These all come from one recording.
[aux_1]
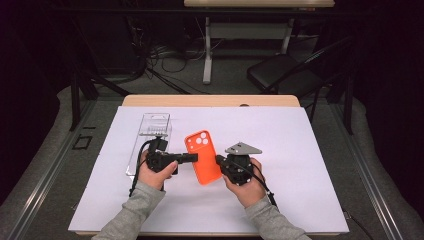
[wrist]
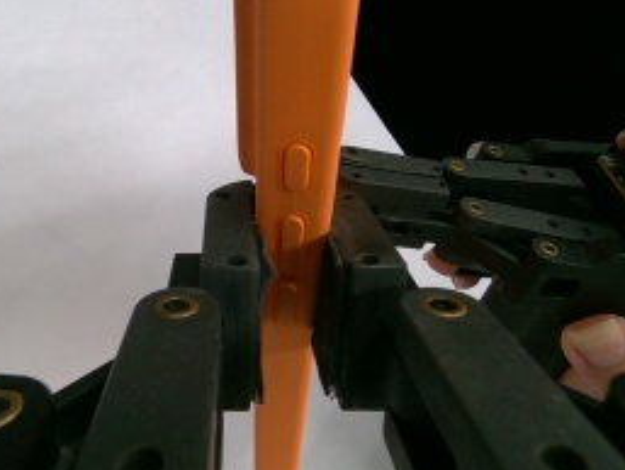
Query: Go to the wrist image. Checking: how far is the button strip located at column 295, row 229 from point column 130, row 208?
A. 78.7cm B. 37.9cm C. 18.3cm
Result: C
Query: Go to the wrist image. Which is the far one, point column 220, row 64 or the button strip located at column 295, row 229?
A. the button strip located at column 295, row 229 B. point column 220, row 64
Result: B
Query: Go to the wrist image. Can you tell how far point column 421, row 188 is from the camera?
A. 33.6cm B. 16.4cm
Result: B
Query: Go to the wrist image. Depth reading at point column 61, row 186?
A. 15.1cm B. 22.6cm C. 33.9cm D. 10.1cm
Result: B
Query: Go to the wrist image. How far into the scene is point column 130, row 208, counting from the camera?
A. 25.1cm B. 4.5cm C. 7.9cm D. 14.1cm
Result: A
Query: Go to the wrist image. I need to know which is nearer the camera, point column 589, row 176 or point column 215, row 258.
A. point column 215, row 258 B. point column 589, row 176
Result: A
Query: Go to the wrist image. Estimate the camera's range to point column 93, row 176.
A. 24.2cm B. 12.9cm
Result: A
